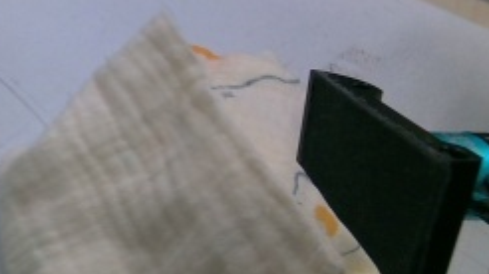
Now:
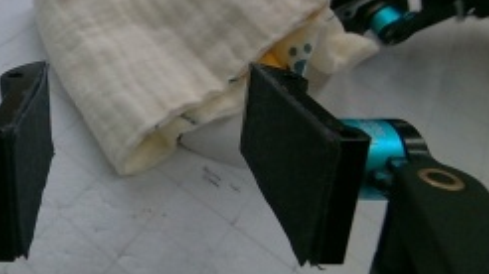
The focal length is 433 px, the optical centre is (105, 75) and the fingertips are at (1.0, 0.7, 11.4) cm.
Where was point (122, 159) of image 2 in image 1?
out of view
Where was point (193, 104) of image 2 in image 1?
out of view
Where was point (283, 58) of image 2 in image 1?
out of view
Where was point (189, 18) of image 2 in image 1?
[168, 247]
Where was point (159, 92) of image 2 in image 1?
out of view
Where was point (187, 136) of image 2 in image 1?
out of view
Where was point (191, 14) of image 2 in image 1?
[171, 242]
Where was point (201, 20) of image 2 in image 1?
[181, 257]
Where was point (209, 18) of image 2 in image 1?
[189, 259]
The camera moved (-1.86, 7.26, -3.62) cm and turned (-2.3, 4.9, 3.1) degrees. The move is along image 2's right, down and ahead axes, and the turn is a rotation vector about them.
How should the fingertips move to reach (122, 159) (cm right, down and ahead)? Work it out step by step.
In image 1: out of view, so can't triangulate
Depth by eye ≈ 15.6 cm
Right of the camera = (x − centre x) × depth ÷ focal length = (122 − 105) × 15.6 ÷ 433 = 0.6 cm
Down from the camera = (y − centre y) × depth ÷ focal length = (159 − 75) × 15.6 ÷ 433 = 3.0 cm
Offset = (right, down, depth) − fingertips = (0.6, 3.0, 15.6) − (1.0, 0.7, 11.4) = (-0.4, 2.3, 4.2) cm
Between the fingers? no
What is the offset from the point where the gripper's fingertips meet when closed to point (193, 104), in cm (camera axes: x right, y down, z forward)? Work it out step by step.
In image 1: out of view, so can't triangulate
Depth by eye ≈ 15.9 cm
Right of the camera = (x − centre x) × depth ÷ focal length = (193 − 105) × 15.9 ÷ 433 = 3.2 cm
Down from the camera = (y − centre y) × depth ÷ focal length = (104 − 75) × 15.9 ÷ 433 = 1.1 cm
Offset = (right, down, depth) − fingertips = (3.2, 1.1, 15.9) − (1.0, 0.7, 11.4) = (2.2, 0.4, 4.5) cm
Between the fingers? no
